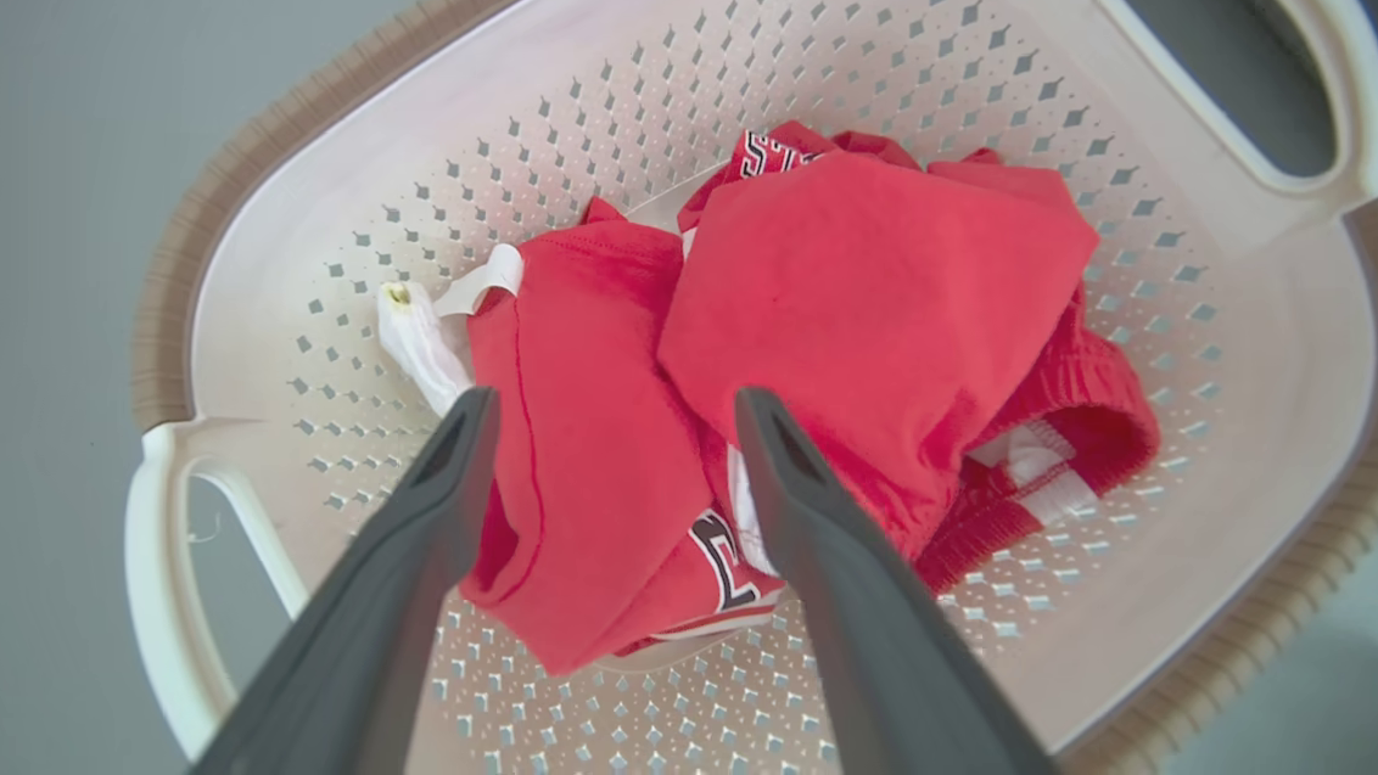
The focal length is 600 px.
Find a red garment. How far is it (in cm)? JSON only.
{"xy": [608, 566], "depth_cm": 17.3}
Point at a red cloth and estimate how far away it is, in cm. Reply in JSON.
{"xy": [878, 286], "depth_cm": 16.9}
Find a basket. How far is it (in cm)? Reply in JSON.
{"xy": [677, 22], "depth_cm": 22.3}
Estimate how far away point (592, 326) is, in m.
0.206
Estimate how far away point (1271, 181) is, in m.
0.155
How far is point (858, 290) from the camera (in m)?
0.172
